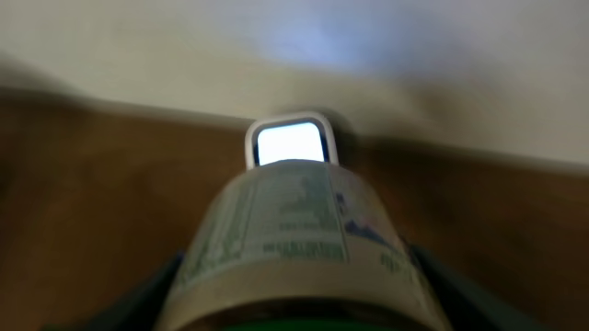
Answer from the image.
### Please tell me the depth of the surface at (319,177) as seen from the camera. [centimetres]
9.0 cm, roughly.

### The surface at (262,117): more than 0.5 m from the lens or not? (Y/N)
N

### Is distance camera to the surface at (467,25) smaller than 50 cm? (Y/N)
Y

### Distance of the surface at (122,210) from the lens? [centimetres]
Its depth is about 37.2 cm.

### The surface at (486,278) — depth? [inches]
Its depth is about 11.9 in.

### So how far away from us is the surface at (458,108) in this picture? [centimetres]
Roughly 29.7 cm.

